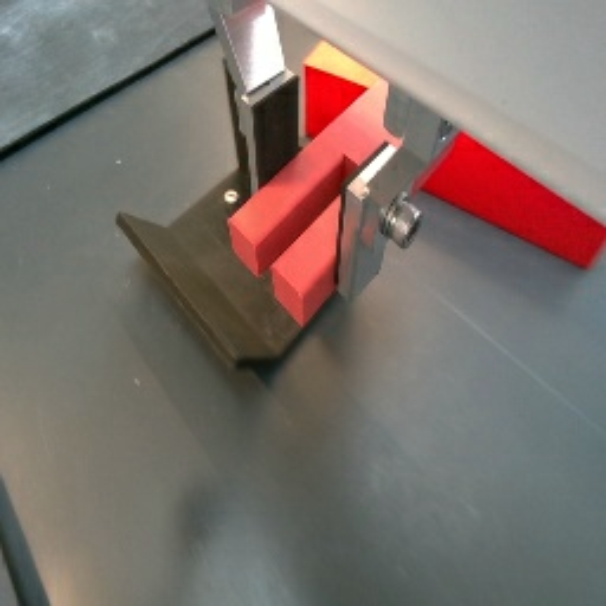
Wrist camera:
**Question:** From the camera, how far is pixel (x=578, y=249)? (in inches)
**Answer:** 9.6 inches.

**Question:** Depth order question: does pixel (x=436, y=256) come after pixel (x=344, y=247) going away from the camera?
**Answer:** Yes.

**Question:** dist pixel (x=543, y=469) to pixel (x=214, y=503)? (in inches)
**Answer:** 6.8 inches.

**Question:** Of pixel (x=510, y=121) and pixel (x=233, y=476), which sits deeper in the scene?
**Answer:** Pixel (x=233, y=476).

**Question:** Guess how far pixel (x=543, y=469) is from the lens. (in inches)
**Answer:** 7.6 inches.

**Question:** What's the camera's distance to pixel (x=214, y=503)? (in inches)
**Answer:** 7.5 inches.

